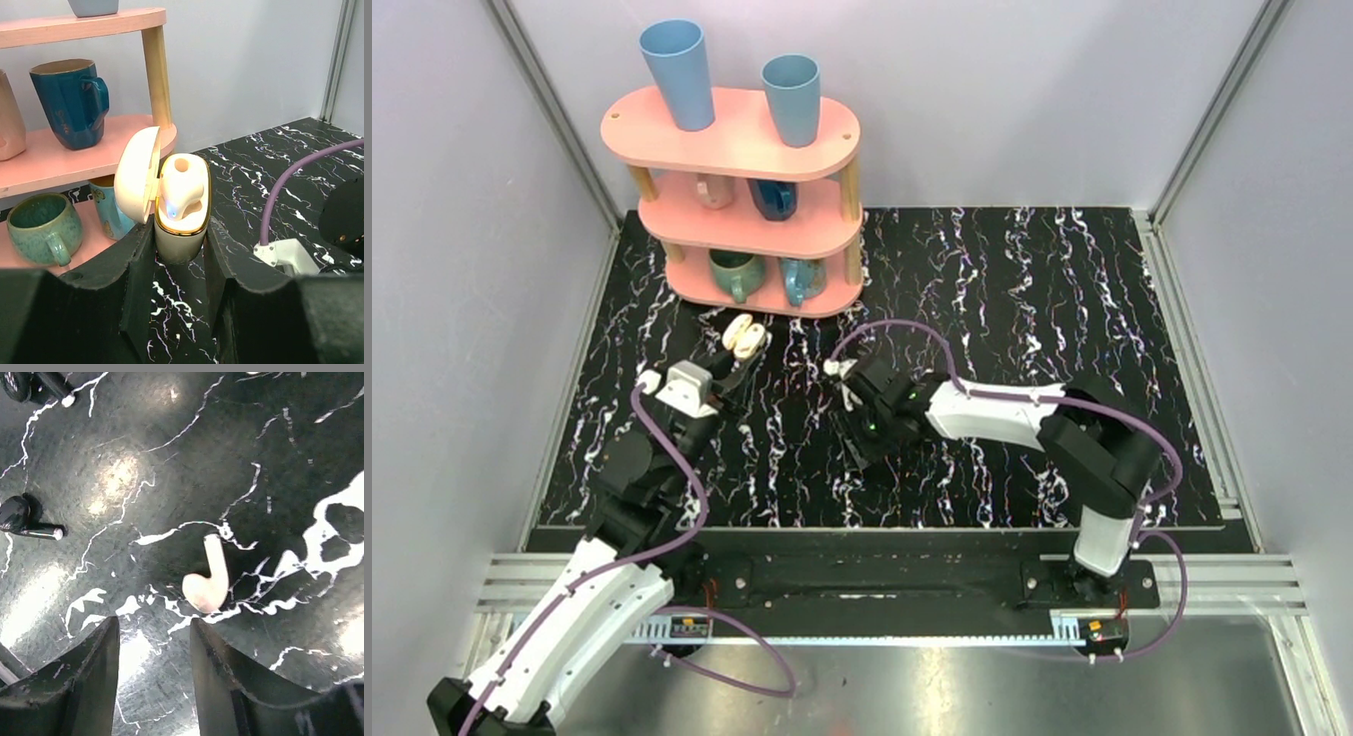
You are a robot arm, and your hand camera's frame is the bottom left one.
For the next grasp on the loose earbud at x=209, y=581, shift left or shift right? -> right
